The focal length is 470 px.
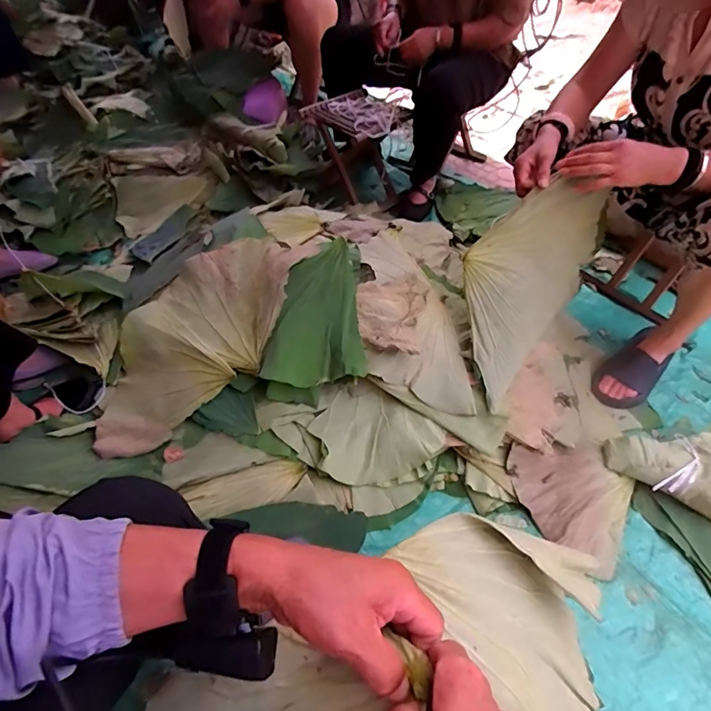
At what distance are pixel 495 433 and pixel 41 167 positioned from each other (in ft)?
4.860

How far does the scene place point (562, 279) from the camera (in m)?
0.968

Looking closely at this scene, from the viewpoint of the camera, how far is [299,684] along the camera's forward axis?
1.150 feet

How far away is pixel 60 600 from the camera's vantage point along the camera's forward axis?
1.002ft

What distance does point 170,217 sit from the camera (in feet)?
4.848

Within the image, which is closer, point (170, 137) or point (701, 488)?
point (701, 488)

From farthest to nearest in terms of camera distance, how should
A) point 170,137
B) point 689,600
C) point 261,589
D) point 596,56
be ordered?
point 170,137 > point 596,56 > point 689,600 > point 261,589

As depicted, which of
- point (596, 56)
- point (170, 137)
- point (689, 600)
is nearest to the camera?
point (689, 600)

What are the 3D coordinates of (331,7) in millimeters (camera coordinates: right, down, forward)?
(-83, -1205, 1617)

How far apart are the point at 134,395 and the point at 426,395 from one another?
0.628 meters

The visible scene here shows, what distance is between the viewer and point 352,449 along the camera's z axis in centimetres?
92.5

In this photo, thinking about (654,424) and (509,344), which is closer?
(509,344)

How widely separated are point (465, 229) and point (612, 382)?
2.026ft

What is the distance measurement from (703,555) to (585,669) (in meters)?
0.431

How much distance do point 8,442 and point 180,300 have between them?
42.4cm

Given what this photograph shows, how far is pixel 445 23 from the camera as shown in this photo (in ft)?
4.469

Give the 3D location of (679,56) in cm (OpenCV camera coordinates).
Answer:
(59.1, -54.6, 85.0)

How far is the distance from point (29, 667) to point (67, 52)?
2459mm

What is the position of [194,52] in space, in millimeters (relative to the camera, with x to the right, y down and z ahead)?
(-633, -1189, 1831)

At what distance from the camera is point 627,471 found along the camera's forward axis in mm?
918

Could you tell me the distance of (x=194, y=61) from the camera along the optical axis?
175.9cm

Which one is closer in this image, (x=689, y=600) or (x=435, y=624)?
(x=435, y=624)

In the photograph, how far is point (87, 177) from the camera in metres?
1.451
